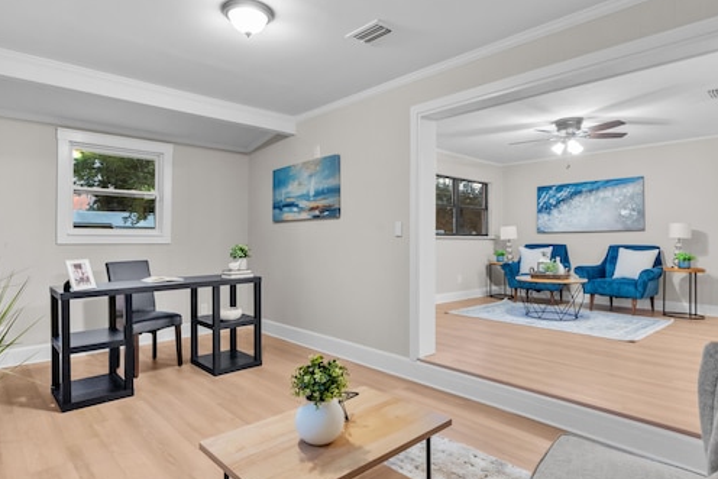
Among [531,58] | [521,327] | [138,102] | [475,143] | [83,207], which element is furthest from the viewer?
[475,143]

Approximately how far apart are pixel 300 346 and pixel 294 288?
2.09 feet

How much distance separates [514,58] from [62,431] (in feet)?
12.2

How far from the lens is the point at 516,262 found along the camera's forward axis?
7273 millimetres

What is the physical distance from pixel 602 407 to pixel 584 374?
0.81 meters

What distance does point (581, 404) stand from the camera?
8.72 ft

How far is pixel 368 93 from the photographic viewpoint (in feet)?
13.0

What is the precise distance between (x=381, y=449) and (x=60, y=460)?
183 centimetres

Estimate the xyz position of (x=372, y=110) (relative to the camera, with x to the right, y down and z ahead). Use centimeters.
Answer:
(13, -119, 395)

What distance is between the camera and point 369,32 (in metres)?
2.83

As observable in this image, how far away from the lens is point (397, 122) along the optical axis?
147 inches

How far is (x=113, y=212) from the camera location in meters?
4.56

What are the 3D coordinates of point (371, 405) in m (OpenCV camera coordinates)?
(0.06, 0.75, 1.97)

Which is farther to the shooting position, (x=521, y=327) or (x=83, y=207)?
(x=521, y=327)

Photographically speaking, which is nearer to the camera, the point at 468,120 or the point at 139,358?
the point at 139,358

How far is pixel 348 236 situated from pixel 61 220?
274 centimetres

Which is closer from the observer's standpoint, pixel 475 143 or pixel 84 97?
pixel 84 97

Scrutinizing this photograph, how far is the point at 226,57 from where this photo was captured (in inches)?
127

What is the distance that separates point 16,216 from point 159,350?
1795mm

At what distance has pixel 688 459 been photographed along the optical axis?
221 cm

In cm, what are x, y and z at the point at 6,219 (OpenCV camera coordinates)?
(-315, -18, 389)

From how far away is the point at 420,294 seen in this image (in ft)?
11.7

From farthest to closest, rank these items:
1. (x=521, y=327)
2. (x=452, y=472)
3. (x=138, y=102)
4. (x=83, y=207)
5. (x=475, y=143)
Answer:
(x=475, y=143), (x=521, y=327), (x=83, y=207), (x=138, y=102), (x=452, y=472)
